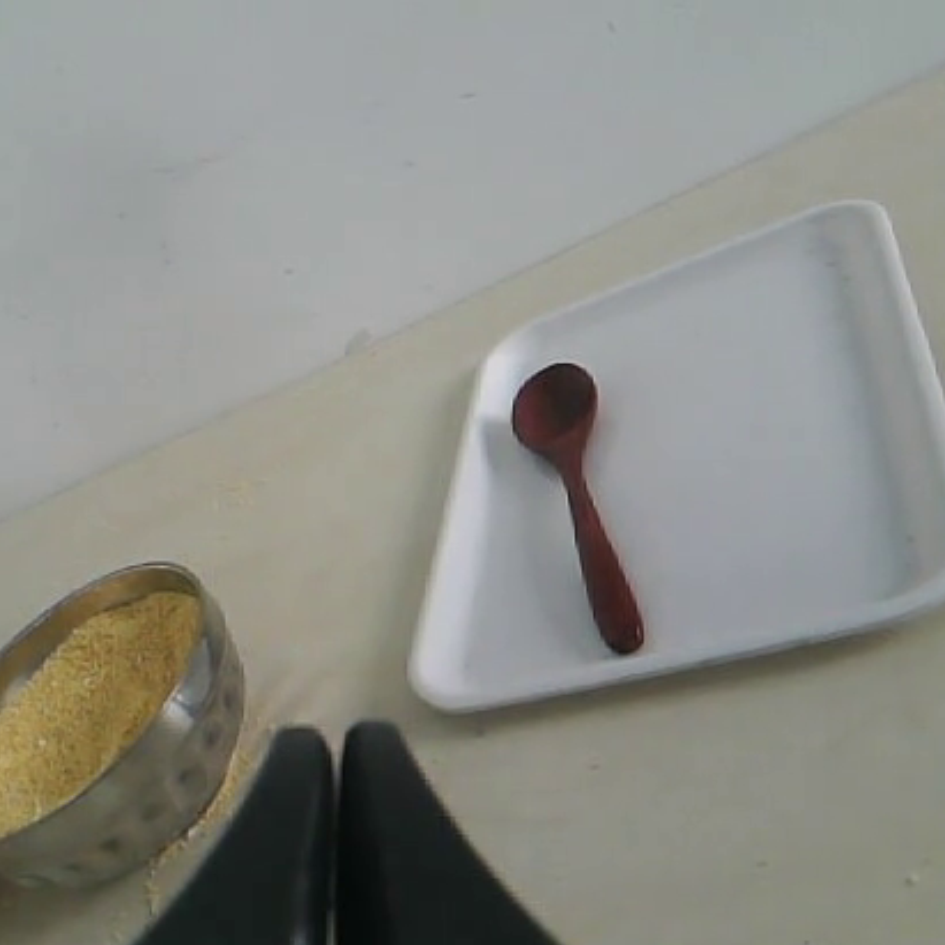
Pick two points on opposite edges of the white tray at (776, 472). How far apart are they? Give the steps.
Real size ≈ 19.4 cm
Opposite edges: (442, 533), (940, 391)
Apparent size = √((940 - 442)² + (533 - 391)²) = 518 px
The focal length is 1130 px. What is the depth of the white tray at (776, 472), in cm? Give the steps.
Depth = focal length · real size / apparent size = 1130 · 19.4 / 518 = 42.3 cm
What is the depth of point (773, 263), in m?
0.526
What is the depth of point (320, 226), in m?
0.669
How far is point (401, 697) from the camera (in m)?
0.437
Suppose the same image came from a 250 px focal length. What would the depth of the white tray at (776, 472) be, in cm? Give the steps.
Depth = focal length · real size / apparent size = 250 · 19.4 / 518 = 9.4 cm
